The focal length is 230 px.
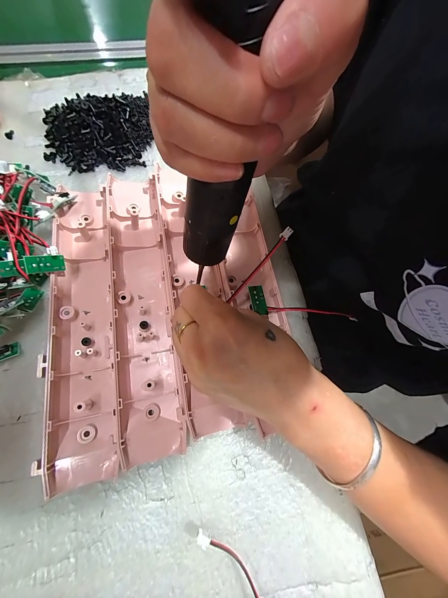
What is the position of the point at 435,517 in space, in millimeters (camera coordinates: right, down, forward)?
(129, 133, 142)

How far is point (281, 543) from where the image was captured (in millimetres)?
180

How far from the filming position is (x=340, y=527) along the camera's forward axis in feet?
0.60

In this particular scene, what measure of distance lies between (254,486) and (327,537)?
0.212ft

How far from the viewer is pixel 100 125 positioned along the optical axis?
27.6cm

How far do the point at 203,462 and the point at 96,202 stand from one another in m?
0.28

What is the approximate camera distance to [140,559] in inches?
6.85

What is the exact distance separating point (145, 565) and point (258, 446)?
0.384ft

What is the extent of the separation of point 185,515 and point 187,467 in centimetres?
3.3

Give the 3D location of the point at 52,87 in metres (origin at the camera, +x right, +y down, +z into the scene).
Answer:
(-0.236, -0.290, 0.321)

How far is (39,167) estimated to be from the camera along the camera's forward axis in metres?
0.28

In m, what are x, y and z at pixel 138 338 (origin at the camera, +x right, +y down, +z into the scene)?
(-0.081, 0.038, 0.221)

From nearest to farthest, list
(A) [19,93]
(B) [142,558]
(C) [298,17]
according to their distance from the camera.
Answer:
(C) [298,17] < (B) [142,558] < (A) [19,93]

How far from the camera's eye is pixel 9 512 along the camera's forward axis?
0.18 metres

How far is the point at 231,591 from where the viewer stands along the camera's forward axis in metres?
0.17

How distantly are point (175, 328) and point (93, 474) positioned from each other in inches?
5.26

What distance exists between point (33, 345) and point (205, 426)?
0.17 meters

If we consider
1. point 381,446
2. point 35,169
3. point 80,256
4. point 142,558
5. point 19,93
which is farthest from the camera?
point 19,93

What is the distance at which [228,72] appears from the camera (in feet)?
0.23

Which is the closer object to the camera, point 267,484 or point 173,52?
point 173,52

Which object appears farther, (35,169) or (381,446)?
(35,169)

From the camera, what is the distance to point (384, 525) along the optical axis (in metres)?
0.15
